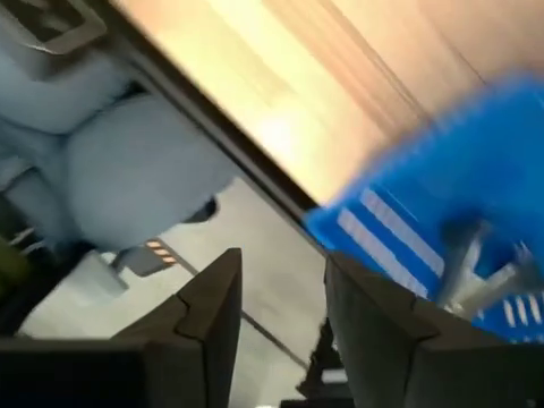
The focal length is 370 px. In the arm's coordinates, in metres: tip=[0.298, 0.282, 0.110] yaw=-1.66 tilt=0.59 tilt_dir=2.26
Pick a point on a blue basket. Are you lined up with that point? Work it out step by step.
Blue basket: at (526, 170)
Spot straight below the gripper: (379, 89)
Error right in the image ≈ 0.080 m
Error up in the image ≈ -0.025 m
Image right, in the arm's axes = (cos(yaw), sin(yaw)) = (cos(-1.66), sin(-1.66)) = (-0.089, -0.996)
Image up, in the arm's axes = (-sin(yaw), cos(yaw)) = (0.996, -0.089)
Move = error right * image right + error up * image up = 0.080 * (-0.089, -0.996) + (-0.025) * (0.996, -0.089) = (-0.032, -0.077) m
Goal = tip + move = (0.298, 0.282) + (-0.032, -0.077) = (0.266, 0.205) m
Length of the move = sqrt((-0.032)^2 + (-0.077)^2) = 0.083 m
Lined up (within 0.02 m)? 0.083 >= 0.02, so no
